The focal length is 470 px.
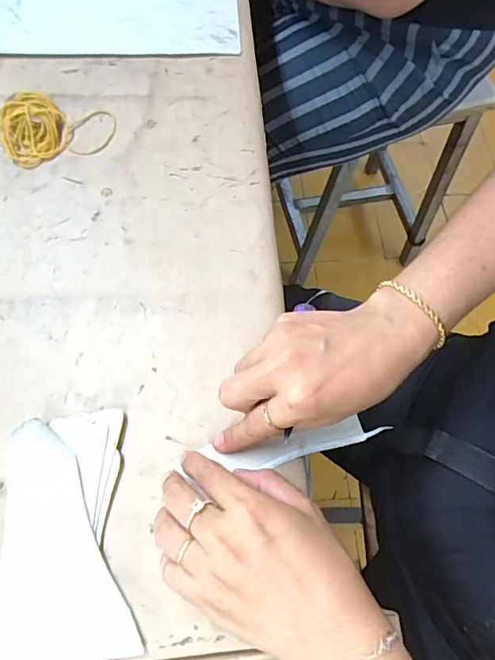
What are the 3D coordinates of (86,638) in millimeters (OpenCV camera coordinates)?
(-96, 183, 284)

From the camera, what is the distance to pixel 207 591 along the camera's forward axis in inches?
10.10

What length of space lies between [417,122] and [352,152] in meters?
0.10

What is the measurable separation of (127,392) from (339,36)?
553 millimetres

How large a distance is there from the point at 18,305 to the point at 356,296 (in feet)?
3.41

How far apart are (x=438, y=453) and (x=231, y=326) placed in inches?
7.15

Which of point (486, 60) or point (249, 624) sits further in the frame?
point (486, 60)

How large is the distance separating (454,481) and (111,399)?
254 mm

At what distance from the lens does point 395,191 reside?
121.4 cm

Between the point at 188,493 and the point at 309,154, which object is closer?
the point at 188,493

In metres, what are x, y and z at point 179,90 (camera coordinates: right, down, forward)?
(-0.067, -0.236, 0.455)

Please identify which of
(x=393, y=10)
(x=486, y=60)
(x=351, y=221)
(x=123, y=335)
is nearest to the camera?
(x=123, y=335)

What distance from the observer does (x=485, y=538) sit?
1.051 ft

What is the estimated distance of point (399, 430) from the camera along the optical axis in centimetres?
41.7

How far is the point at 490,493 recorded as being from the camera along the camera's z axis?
0.33 metres

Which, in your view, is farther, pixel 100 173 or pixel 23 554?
pixel 100 173

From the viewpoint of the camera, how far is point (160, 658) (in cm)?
29.1

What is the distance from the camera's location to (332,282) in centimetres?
127.1

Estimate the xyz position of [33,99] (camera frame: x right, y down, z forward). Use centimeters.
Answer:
(-19.1, -20.6, 40.9)

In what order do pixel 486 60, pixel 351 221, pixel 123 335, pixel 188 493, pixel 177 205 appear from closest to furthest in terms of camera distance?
pixel 188 493, pixel 123 335, pixel 177 205, pixel 486 60, pixel 351 221

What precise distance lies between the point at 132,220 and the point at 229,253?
0.09 metres

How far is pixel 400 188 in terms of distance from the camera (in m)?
1.21

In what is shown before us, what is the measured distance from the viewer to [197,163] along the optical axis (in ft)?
1.40
